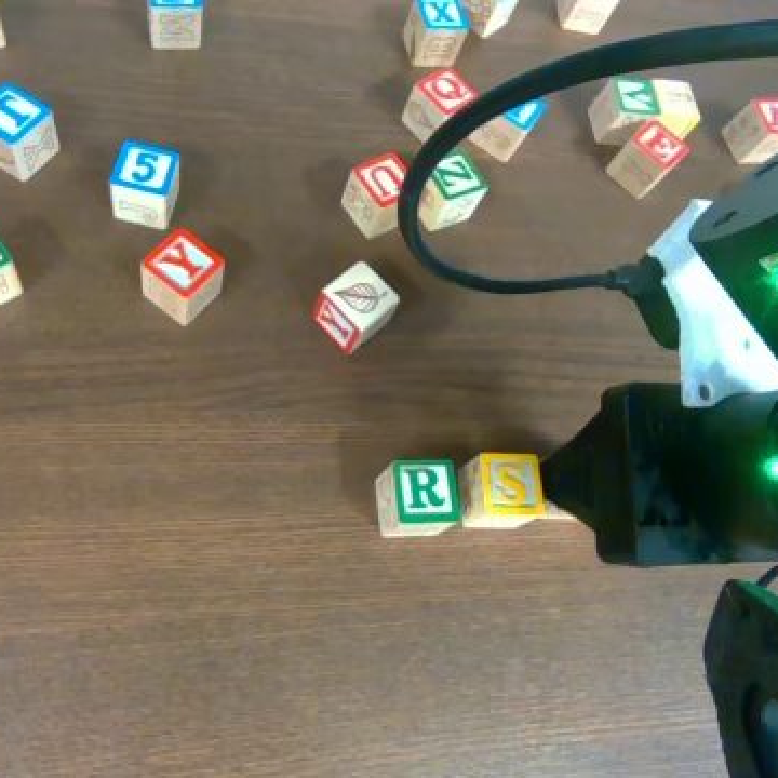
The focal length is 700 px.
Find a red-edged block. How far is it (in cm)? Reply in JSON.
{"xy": [180, 269], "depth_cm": 34.5}
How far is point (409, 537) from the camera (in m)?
0.35
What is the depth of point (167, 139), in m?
0.41
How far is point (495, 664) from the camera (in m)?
0.33
